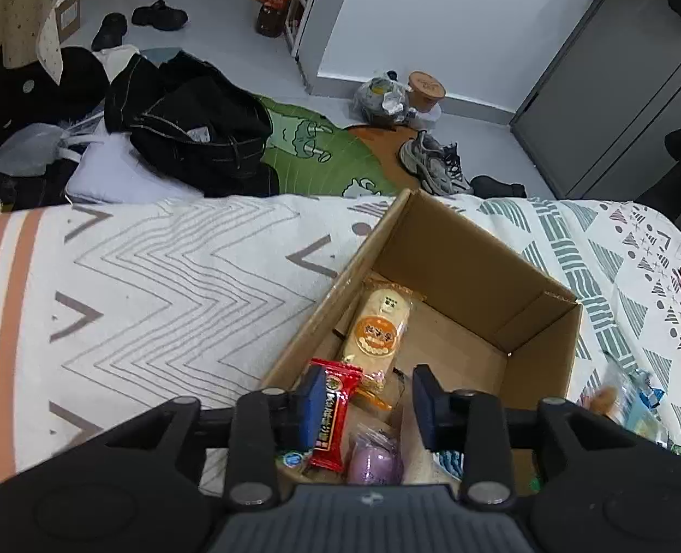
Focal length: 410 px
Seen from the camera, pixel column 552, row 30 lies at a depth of 117.4 cm.
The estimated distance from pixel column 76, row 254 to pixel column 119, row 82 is 75.3 cm.
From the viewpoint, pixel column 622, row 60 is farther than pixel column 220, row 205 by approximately 70.1 cm.
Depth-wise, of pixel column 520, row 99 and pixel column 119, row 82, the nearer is pixel column 119, row 82.
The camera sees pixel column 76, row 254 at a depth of 26.1 cm.
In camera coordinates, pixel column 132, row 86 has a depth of 76.8 cm.
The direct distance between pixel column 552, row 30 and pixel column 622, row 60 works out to 29.9 cm.
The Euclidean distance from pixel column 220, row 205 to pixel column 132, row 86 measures 69.3 cm.
